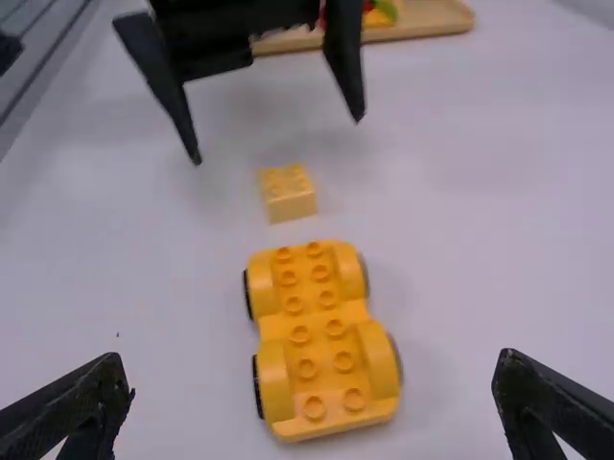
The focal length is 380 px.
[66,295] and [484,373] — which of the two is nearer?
[484,373]

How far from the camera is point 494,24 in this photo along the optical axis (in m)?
0.482

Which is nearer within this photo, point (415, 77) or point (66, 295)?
point (66, 295)

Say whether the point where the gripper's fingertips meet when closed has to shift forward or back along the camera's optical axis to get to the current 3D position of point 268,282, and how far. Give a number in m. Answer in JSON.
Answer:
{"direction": "forward", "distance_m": 0.082}

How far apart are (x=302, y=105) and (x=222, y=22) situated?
13.4cm

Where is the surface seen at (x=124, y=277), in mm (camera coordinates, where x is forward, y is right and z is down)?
(221, -109, 25)

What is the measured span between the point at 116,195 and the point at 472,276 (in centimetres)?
24.7

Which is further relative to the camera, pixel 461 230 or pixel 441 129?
pixel 441 129

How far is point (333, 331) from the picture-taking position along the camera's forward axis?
0.166 m

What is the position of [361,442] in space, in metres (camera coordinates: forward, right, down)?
(0.156, 0.022, 0.087)

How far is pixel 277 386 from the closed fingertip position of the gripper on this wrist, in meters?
0.055

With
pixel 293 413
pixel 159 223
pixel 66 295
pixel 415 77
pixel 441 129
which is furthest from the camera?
pixel 415 77

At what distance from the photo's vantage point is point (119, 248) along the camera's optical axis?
23.7 cm

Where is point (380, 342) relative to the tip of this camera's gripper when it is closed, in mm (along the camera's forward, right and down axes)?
(58, 29, 9)

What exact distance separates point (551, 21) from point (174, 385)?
0.597 metres

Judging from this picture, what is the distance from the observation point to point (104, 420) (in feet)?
0.280

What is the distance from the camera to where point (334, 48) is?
0.764 feet

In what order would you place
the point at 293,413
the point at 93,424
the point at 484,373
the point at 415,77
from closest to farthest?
the point at 93,424 < the point at 293,413 < the point at 484,373 < the point at 415,77

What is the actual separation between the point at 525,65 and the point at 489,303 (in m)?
0.321

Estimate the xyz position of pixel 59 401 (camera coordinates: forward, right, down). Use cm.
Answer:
(7.1, -4.7, 3.2)

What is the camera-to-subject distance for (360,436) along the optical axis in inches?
6.20

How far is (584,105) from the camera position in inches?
13.24

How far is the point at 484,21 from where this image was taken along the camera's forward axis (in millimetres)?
492

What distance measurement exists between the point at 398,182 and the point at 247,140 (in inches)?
5.17

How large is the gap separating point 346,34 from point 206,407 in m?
0.205

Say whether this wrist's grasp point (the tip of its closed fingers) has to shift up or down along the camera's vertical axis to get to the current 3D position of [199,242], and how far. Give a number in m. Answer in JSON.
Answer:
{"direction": "up", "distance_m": 0.029}

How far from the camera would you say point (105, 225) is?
9.94 inches
